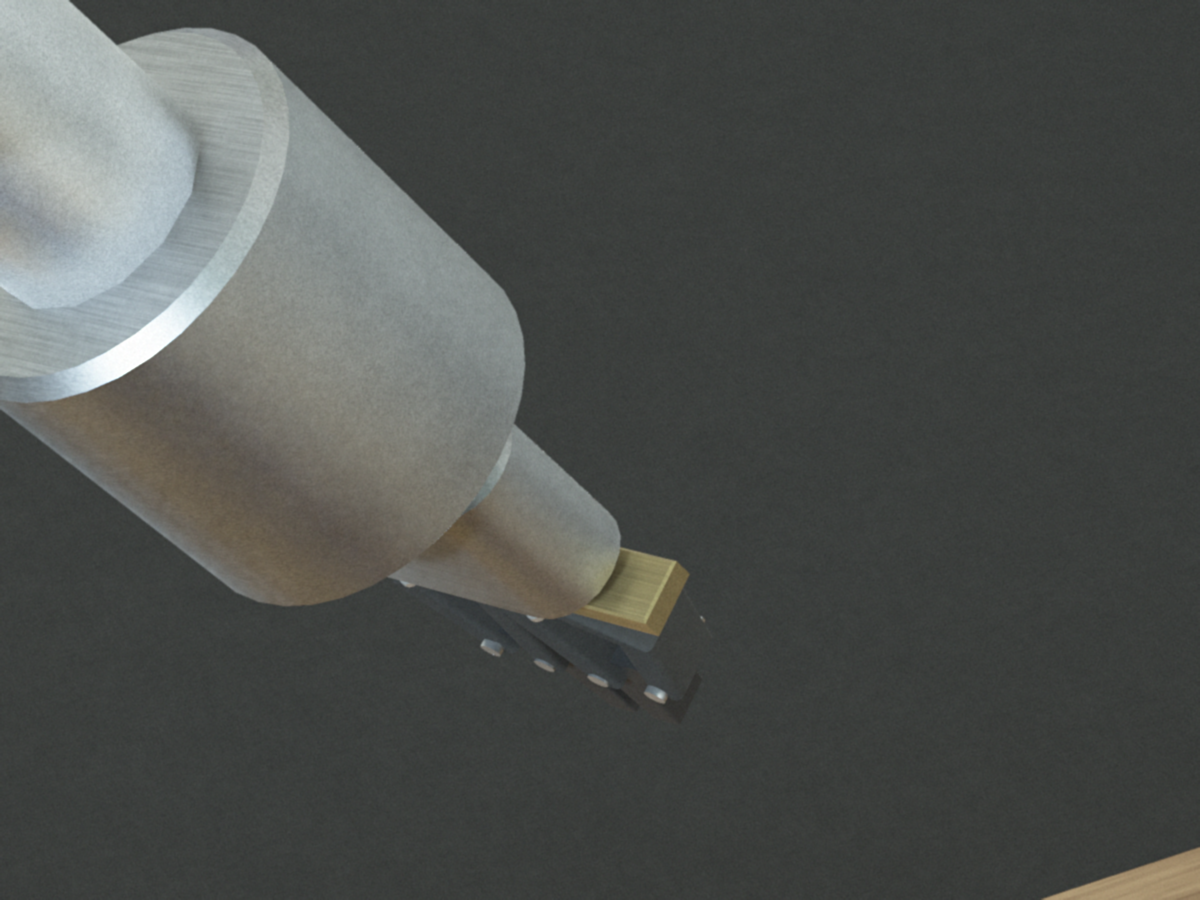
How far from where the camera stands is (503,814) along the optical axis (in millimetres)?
2571

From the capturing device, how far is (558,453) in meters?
3.05

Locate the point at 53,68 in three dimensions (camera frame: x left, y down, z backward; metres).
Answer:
(0.085, -0.059, -0.520)

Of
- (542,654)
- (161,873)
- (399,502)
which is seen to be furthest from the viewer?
(161,873)

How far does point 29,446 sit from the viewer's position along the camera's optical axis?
3.08 metres

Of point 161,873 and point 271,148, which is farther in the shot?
point 161,873

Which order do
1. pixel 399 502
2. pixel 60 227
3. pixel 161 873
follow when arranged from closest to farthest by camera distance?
pixel 60 227 < pixel 399 502 < pixel 161 873

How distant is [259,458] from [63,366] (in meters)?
0.04

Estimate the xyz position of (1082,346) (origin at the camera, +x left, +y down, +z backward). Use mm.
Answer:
(-461, -99, -3202)

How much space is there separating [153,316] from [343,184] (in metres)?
0.04

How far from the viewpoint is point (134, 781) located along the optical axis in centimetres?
261.9

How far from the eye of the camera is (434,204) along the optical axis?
350.3cm

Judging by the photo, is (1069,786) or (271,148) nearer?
(271,148)

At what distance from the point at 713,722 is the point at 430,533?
210.1 cm

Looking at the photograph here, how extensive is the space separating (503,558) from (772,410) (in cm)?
250.9

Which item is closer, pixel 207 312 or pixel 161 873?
pixel 207 312

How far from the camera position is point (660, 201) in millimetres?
3497

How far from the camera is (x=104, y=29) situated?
154.72 inches

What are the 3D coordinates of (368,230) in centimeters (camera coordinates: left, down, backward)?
(3.9, -3.7, -55.9)

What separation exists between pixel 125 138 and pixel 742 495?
2453 mm

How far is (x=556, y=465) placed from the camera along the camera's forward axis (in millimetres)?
612

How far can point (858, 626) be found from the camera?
278.8 centimetres

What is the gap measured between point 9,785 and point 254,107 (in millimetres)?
2133
